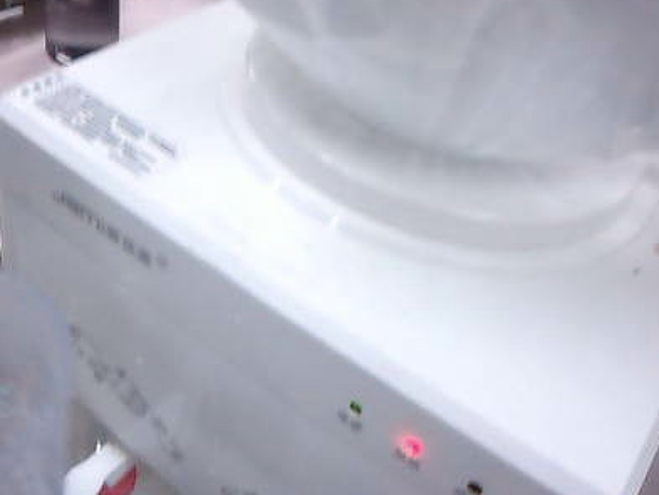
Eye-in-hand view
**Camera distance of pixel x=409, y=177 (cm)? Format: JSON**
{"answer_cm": 31.1}

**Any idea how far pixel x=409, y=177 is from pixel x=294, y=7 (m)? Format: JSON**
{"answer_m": 0.089}

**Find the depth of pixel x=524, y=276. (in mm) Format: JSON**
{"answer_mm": 311}

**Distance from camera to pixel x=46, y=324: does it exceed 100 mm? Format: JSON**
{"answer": true}

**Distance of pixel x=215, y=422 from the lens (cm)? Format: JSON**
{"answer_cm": 33.1}

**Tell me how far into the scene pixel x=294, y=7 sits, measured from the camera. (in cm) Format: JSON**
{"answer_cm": 25.5}

